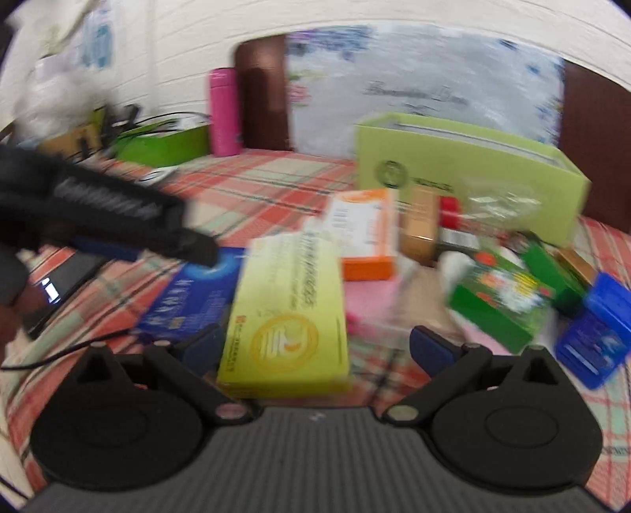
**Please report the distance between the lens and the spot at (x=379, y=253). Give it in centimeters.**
That's 20.2 centimeters.

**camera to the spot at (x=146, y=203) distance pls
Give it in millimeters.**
Roughly 83 millimeters from the viewpoint.

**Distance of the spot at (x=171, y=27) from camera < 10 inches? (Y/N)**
N.

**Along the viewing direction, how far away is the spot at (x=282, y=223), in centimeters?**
Close to 30.9 centimeters.

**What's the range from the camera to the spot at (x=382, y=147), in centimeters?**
31.4 centimeters or so.

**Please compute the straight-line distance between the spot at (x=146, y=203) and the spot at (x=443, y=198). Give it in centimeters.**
roughly 24.5 centimeters

